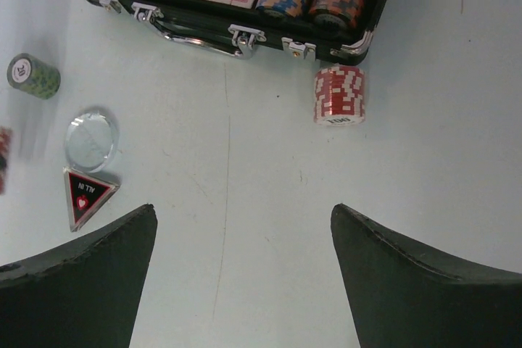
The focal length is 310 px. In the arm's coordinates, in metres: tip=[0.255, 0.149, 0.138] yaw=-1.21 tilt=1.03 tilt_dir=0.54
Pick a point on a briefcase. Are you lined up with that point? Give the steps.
Briefcase: at (224, 28)
Spot straight below the gripper: (287, 212)
Error right in the picture ~ -0.045 m
Error up in the picture ~ 0.159 m
Picture right, in the arm's axes = (cos(yaw), sin(yaw)) = (cos(-1.21), sin(-1.21)) = (0.353, -0.936)
Picture up, in the arm's axes = (-sin(yaw), cos(yaw)) = (0.936, 0.353)
Move = error right * picture right + error up * picture up = -0.045 * (0.353, -0.936) + 0.159 * (0.936, 0.353) = (0.133, 0.098) m
Goal = tip + move = (0.255, 0.149) + (0.133, 0.098) = (0.388, 0.247) m
Distance to move = sqrt(0.133**2 + 0.098**2) = 0.165 m
Lined up (within 0.02 m)? 0.165 >= 0.02, so no
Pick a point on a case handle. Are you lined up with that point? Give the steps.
Case handle: at (147, 14)
Spot straight below the gripper: (287, 212)
Error right in the picture ~ -0.117 m
Error up in the picture ~ 0.182 m
Picture right, in the arm's axes = (cos(yaw), sin(yaw)) = (cos(-1.21), sin(-1.21)) = (0.353, -0.936)
Picture up, in the arm's axes = (-sin(yaw), cos(yaw)) = (0.936, 0.353)
Move = error right * picture right + error up * picture up = -0.117 * (0.353, -0.936) + 0.182 * (0.936, 0.353) = (0.129, 0.174) m
Goal = tip + move = (0.255, 0.149) + (0.129, 0.174) = (0.384, 0.323) m
Distance to move = sqrt(0.129**2 + 0.174**2) = 0.217 m
Lined up (within 0.02 m)? 0.217 >= 0.02, so no
